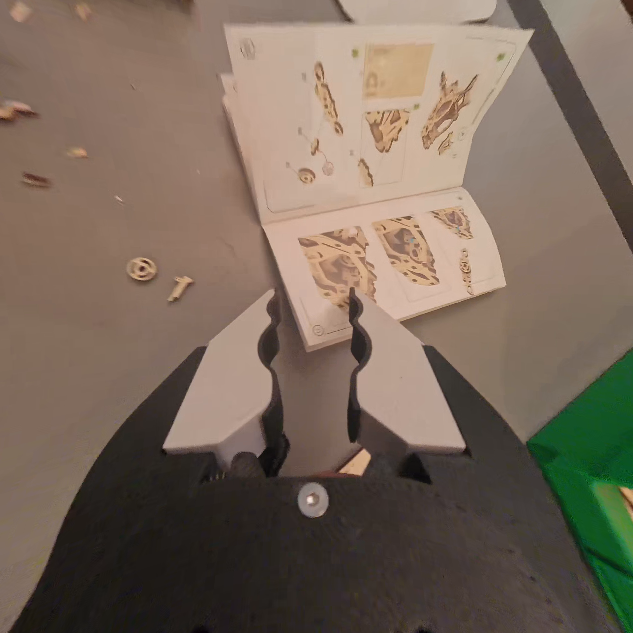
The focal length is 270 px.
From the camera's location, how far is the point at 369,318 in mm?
108

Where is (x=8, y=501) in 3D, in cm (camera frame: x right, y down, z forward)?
(-14.2, 8.5, 12.3)

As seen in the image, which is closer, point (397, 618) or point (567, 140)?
point (397, 618)

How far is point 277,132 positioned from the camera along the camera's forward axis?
14.6 centimetres

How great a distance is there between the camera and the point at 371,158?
0.566ft

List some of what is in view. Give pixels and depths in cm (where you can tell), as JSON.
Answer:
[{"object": "green bin", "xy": [589, 462], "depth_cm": 15.3}, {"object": "small wooden peg", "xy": [179, 287], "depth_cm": 15.0}, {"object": "wooden ring", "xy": [141, 269]}, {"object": "open instruction booklet", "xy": [376, 171], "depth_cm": 17.8}]

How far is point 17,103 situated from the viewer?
0.469 feet

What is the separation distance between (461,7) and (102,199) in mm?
339

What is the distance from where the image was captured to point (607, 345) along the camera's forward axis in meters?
0.230

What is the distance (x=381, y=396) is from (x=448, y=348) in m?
0.140

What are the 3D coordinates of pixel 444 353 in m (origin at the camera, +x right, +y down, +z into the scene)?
(0.091, 0.027, 0.190)

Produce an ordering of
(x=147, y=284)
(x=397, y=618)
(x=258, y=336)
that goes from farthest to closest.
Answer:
(x=147, y=284), (x=258, y=336), (x=397, y=618)

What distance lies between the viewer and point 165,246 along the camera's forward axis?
0.509ft

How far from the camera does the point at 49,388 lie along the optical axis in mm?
132

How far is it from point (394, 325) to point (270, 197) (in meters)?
0.112

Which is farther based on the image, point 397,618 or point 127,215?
point 127,215

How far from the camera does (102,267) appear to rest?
14.6 cm

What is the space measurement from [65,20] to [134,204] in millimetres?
120
